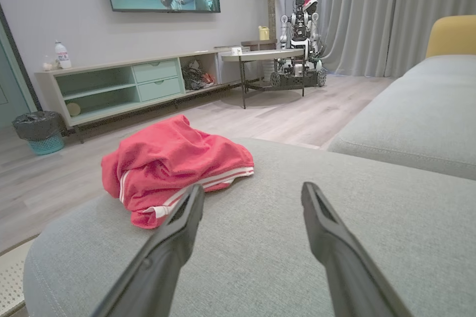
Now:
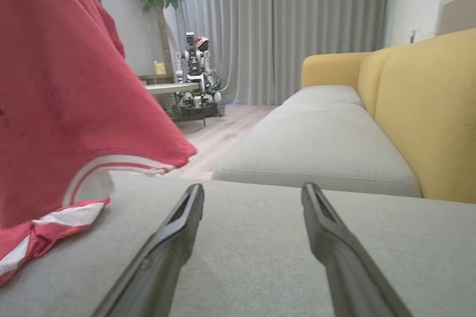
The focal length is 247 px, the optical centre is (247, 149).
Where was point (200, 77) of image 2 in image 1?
[305, 43]
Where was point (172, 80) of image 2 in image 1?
[274, 46]
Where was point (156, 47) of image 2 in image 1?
[262, 11]
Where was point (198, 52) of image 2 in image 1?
[306, 15]
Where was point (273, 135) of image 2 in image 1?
[406, 110]
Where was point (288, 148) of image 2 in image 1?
[432, 127]
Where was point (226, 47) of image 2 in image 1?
[336, 9]
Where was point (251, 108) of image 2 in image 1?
[355, 79]
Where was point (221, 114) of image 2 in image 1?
[321, 84]
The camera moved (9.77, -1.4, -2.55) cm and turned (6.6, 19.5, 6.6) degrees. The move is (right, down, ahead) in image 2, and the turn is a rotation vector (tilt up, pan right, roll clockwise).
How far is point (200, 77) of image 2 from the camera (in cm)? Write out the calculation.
Match in image 1: (305, 43)
Lens distortion: small
With the camera's turn undone = (305, 43) rotated by (-6.6, -19.5, -6.6) degrees = (209, 76)
Parallax in x = 209 - 200 = 9 px, too small to triangulate
Depth: about 274.4 cm
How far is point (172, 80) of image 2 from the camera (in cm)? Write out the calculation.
Match in image 1: (274, 46)
Lens distortion: small
With the camera's turn undone = (274, 46) rotated by (-6.6, -19.5, -6.6) degrees = (179, 78)
Parallax in x = 179 - 172 = 7 px, too small to triangulate
Depth: about 302.2 cm
